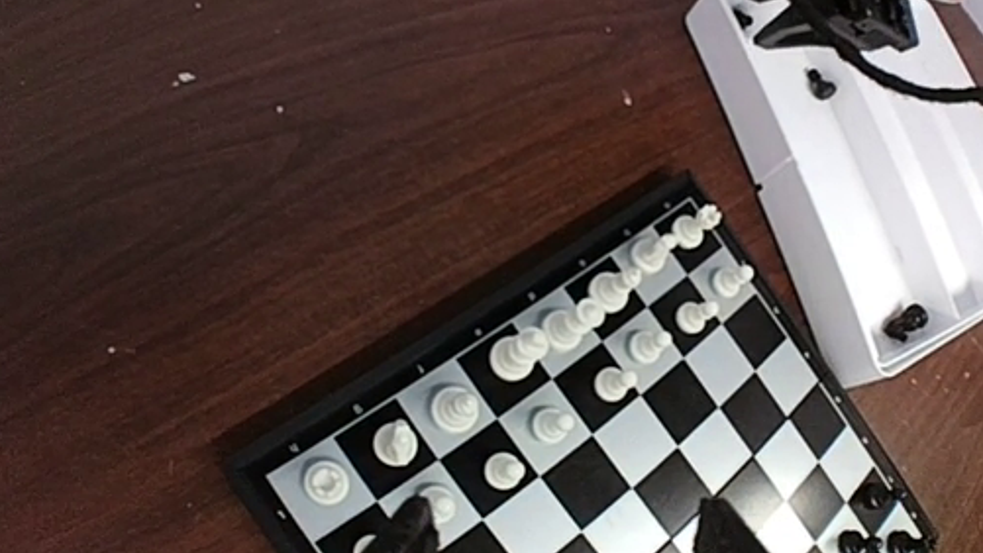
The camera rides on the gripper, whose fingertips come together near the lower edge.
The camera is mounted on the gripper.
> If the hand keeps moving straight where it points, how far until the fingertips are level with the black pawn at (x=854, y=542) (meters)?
0.134 m in the pointing direction.
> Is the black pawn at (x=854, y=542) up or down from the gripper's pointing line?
It's down in the gripper's frame.
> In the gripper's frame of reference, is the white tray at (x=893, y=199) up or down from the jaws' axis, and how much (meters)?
Shift 0.089 m down.
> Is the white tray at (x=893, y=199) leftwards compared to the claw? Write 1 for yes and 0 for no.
0
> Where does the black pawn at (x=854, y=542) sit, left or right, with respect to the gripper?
From what I can see, right.
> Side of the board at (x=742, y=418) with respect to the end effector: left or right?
From what I can see, right.
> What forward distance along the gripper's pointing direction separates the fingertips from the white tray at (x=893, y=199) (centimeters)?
Estimated 31.4 cm.
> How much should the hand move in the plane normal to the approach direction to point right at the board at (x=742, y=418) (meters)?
It's 0.090 m right and 0.148 m down.
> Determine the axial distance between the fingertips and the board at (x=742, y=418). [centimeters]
About 17.6 cm, forward only.
